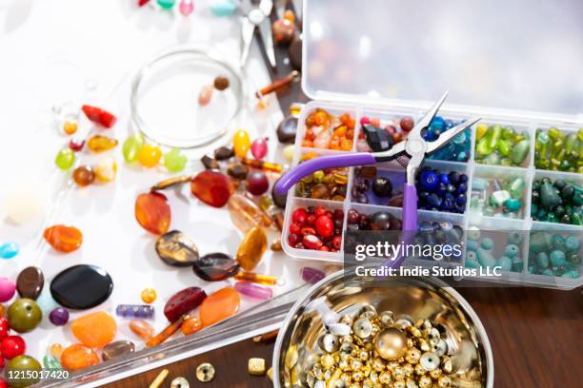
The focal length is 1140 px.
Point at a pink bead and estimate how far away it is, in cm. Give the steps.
Position in the image: (253, 290)
Edge pixels: (234, 285), (272, 295)
Size in the image = √((272 - 234)² + (295 - 285)²) = 39 px
True size ≈ 2.2 cm
Depth = focal length × true size / size in the image = 1140 × 2.2 / 39 = 64.3 cm
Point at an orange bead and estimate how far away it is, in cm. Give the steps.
Position in the image: (95, 329)
Edge pixels: (71, 329), (116, 328)
Size in the image = √((116 - 71)² + (329 - 328)²) = 45 px
True size ≈ 2.5 cm
Depth = focal length × true size / size in the image = 1140 × 2.5 / 45 = 63.3 cm
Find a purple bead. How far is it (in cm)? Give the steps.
Position in the image: (134, 311)
Edge pixels: (115, 310), (152, 311)
Size in the image = √((152 - 115)² + (311 - 310)²) = 37 px
True size ≈ 2.1 cm
Depth = focal length × true size / size in the image = 1140 × 2.1 / 37 = 64.7 cm
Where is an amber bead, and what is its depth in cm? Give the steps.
Position in the image: (251, 248)
Edge pixels: (244, 268), (260, 227)
Size in the image = √((260 - 244)² + (268 - 227)²) = 44 px
True size ≈ 2.5 cm
Depth = focal length × true size / size in the image = 1140 × 2.5 / 44 = 64.8 cm
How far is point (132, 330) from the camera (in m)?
0.638
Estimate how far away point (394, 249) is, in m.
0.607
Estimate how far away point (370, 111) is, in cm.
65.6
